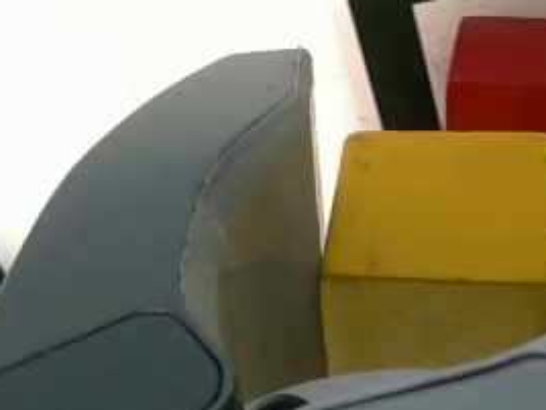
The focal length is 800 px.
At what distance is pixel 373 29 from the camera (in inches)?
8.82

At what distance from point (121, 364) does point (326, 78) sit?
0.575 ft

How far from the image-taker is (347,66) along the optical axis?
9.18 inches

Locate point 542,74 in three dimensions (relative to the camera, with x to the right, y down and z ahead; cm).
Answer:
(6.4, -3.1, 18.2)

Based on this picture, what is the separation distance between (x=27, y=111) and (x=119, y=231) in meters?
0.207

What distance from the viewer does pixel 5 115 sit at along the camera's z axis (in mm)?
282

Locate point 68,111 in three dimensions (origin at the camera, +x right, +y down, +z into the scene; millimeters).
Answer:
(-69, -32, 273)

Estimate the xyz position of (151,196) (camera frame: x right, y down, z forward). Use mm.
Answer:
(-13, -1, 89)

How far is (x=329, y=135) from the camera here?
0.820ft

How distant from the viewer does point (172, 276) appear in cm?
8.0

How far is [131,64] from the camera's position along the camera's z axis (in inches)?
10.02

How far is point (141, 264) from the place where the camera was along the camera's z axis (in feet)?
0.268

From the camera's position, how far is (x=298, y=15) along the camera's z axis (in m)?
0.228

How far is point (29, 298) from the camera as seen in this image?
81 millimetres
